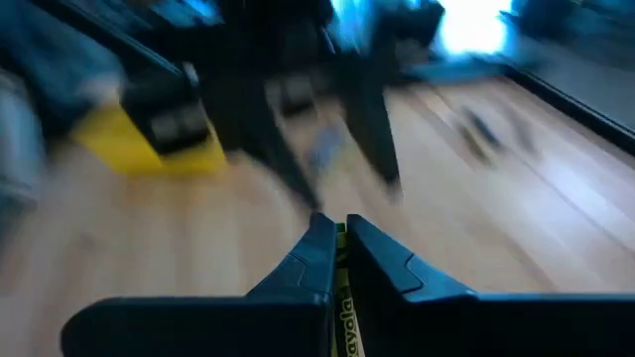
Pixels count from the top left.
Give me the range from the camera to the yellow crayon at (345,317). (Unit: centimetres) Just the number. 9
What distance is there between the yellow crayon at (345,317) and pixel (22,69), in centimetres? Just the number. 50
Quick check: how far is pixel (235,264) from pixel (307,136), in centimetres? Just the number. 21
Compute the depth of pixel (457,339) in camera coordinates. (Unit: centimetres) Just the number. 4
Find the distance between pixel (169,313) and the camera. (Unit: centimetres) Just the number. 3
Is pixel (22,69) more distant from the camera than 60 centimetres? Nope
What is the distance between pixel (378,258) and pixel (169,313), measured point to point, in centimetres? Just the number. 5
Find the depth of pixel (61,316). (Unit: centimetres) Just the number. 26
